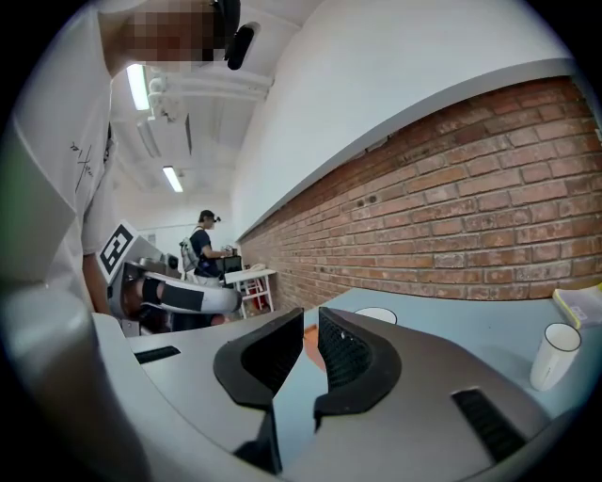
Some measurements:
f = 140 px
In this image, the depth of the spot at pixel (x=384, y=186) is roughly 21.7 inches.
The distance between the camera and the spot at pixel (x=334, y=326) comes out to 3.2 inches.
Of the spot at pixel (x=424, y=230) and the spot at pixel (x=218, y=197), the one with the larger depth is the spot at pixel (x=218, y=197).
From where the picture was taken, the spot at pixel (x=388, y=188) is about 21.2 inches away.
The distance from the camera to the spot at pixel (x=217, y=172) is 117.9 inches.
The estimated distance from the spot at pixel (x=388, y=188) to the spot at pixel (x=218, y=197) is 177.1 inches.
